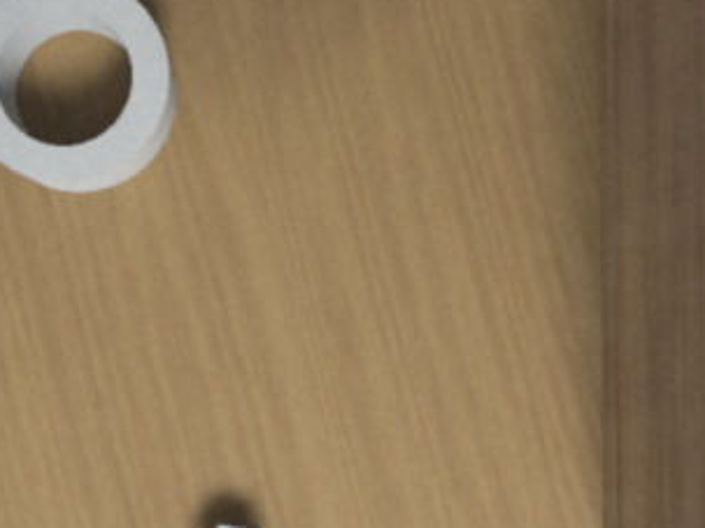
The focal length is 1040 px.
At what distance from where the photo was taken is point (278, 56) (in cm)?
25.9

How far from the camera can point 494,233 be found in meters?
0.26

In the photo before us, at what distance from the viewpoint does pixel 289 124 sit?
0.848 ft

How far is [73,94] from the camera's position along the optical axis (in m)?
0.26

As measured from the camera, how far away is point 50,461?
9.87 inches

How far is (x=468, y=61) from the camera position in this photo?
0.861 ft

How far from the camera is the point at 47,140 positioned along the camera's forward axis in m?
0.25

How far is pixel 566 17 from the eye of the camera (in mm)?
265

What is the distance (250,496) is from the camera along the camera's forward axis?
0.833 ft
